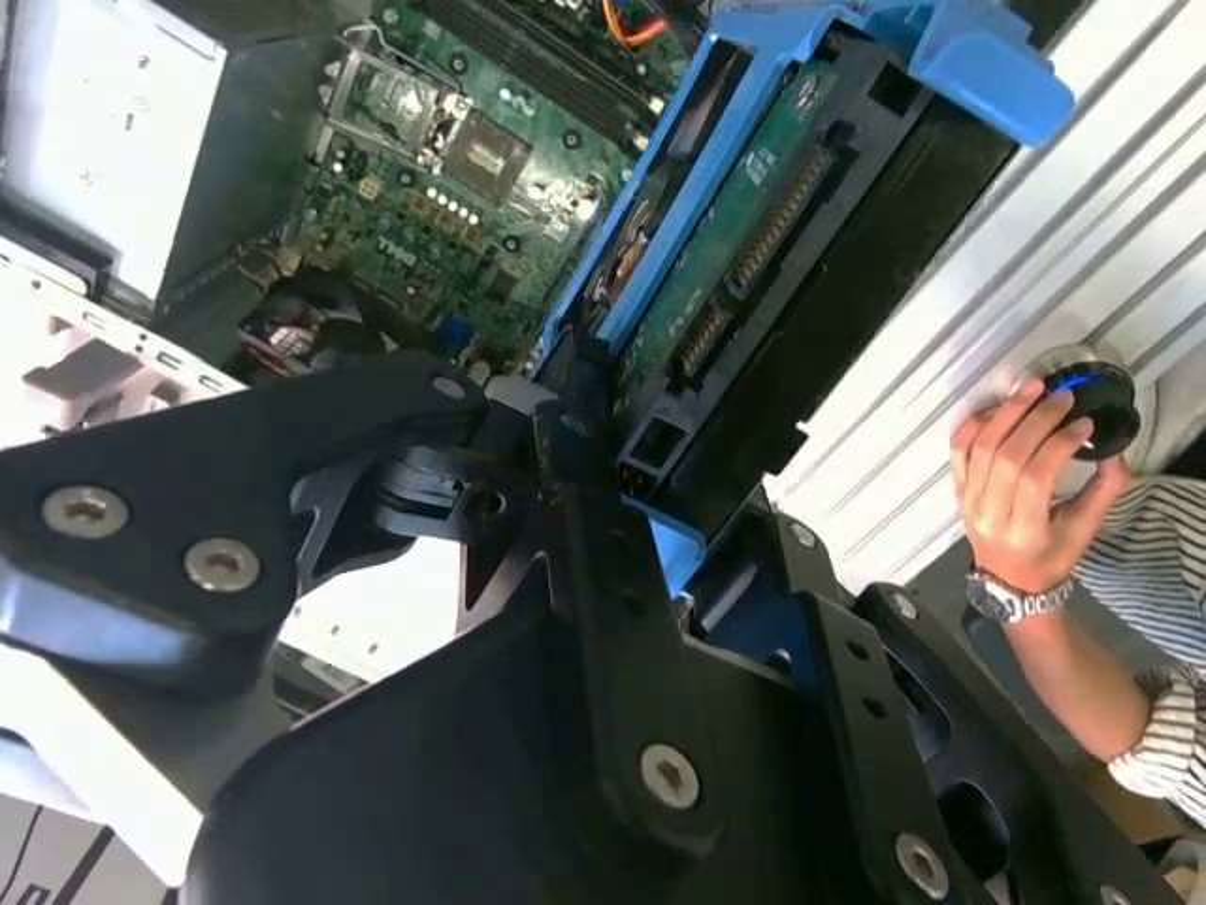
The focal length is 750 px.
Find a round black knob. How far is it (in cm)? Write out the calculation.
Position in the image: (1093, 400)
Opposite edges: (1079, 362), (1114, 455)
Size in the image = sqrt((1114 - 1079)**2 + (455 - 362)**2) = 99 px
Actual size ~ 6.3 cm
Depth = focal length * actual size / size in the image = 750 * 6.3 / 99 = 47.7 cm
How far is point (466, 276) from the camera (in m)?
0.488
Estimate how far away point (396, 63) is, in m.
0.413
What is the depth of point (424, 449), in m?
0.108
